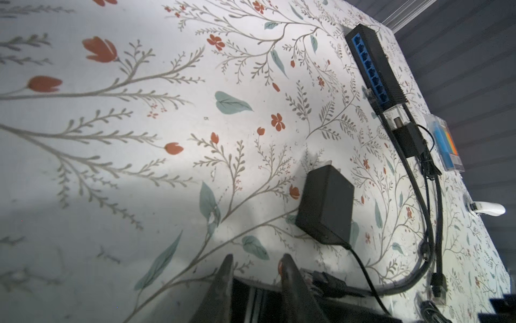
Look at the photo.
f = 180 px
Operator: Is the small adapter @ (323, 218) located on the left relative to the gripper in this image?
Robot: No.
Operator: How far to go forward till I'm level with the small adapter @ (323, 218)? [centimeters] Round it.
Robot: To be level with the small adapter @ (323, 218), the gripper must still advance 3 centimeters.
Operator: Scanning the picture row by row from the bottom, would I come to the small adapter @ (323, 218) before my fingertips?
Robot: No.
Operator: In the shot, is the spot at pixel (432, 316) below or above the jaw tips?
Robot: The spot at pixel (432, 316) appears below the jaw tips in the shot.
